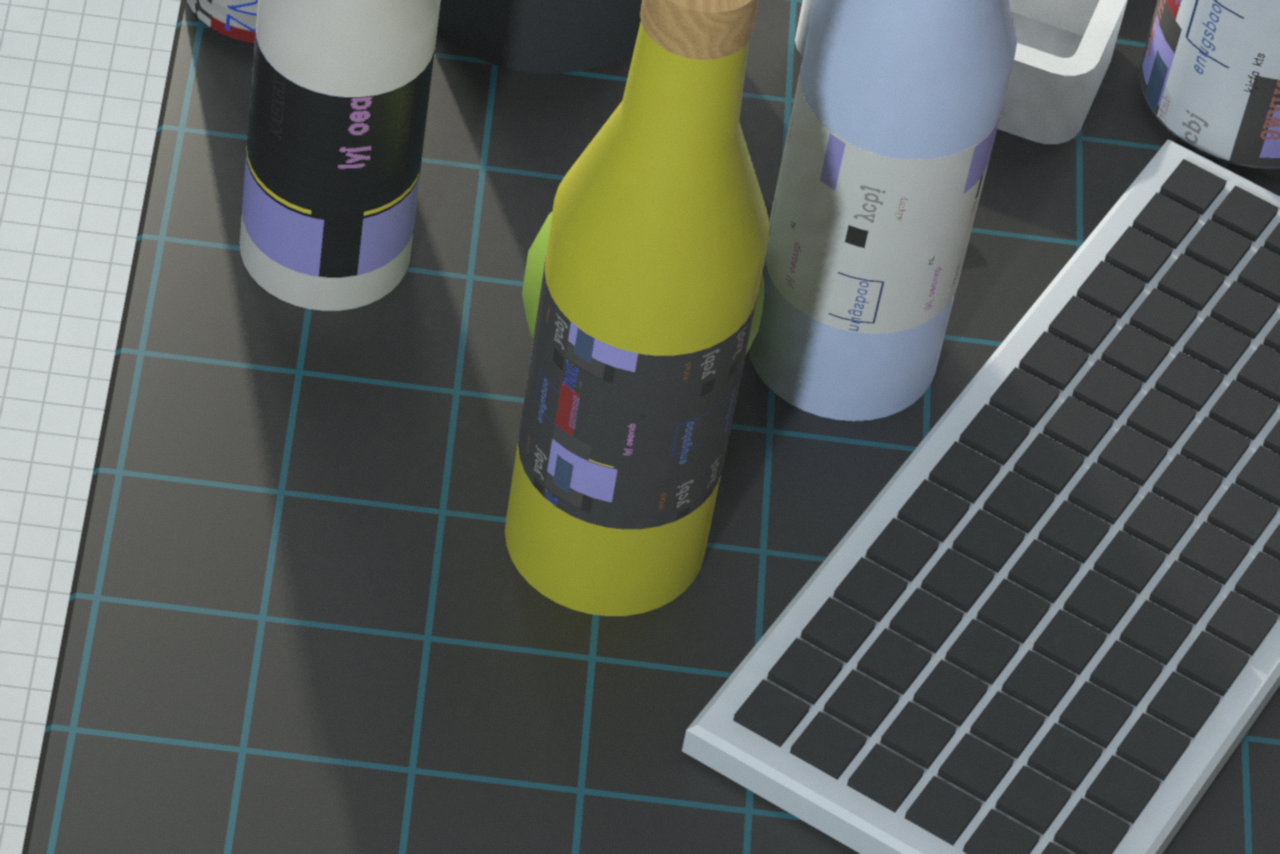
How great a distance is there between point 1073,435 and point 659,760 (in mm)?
175

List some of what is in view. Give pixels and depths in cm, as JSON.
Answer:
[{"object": "keyboard", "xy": [1052, 566], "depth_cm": 133.8}]

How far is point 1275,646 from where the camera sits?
1.332m

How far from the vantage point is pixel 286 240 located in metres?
1.375

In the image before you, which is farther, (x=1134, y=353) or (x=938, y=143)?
(x=1134, y=353)

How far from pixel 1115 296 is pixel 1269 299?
0.050m

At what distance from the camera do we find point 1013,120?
1.477 meters

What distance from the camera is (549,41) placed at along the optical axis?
1463 mm

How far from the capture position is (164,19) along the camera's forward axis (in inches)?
105.05

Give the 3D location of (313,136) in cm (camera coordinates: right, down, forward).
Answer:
(-9.7, -8.6, 133.8)

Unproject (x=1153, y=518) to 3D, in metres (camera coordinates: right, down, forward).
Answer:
(0.154, 0.027, 1.356)

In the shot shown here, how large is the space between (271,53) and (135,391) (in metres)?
0.114

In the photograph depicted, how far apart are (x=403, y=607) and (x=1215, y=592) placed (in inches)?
9.46

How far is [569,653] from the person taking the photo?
1.317 metres

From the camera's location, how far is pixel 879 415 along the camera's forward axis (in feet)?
4.564

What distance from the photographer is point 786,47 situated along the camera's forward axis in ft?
4.906
